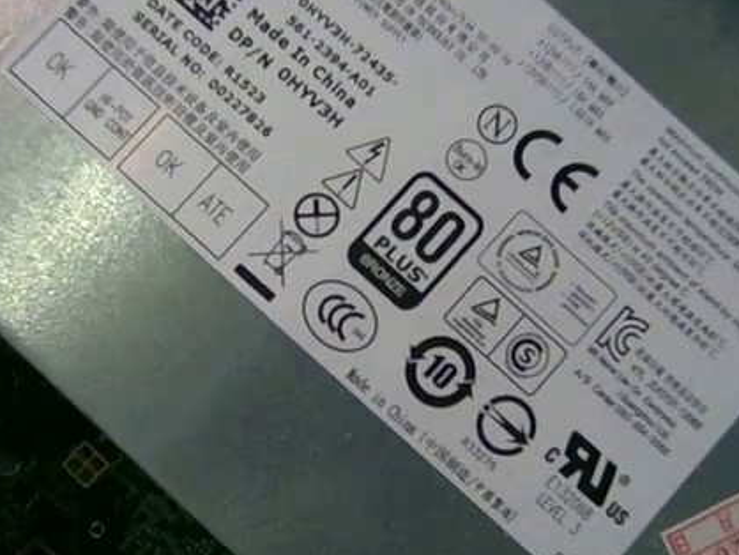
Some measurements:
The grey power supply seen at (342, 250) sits 68 millimetres from the camera.
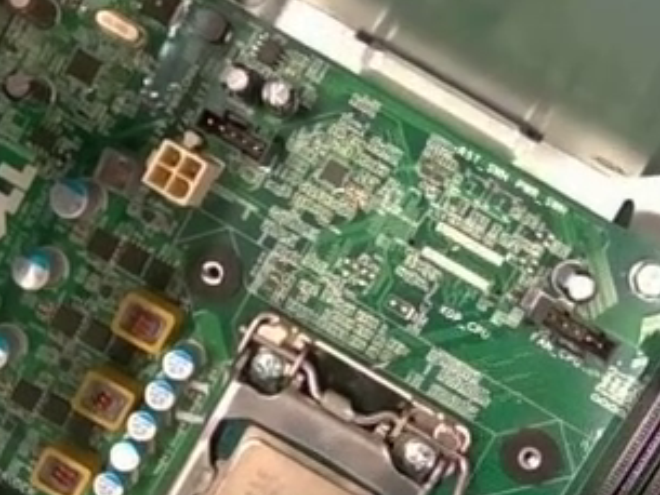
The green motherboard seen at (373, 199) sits 172 millimetres from the camera.
